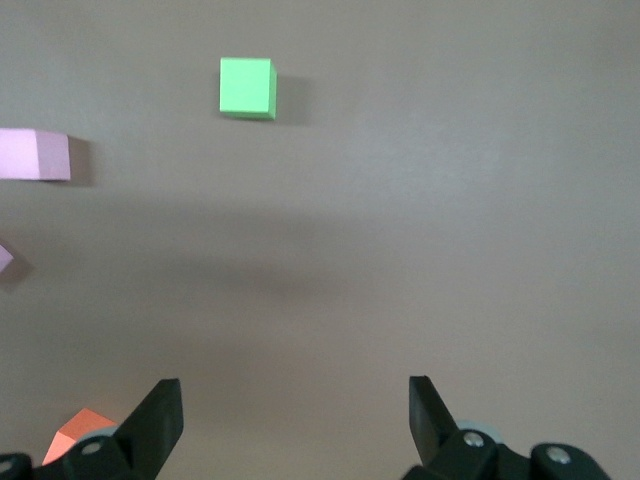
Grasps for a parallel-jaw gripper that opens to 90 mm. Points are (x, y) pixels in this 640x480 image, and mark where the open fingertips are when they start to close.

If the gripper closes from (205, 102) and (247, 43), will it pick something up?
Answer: No

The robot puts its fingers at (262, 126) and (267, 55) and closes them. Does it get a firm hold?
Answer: Yes

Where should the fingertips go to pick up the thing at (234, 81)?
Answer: [[254, 127], [255, 54]]

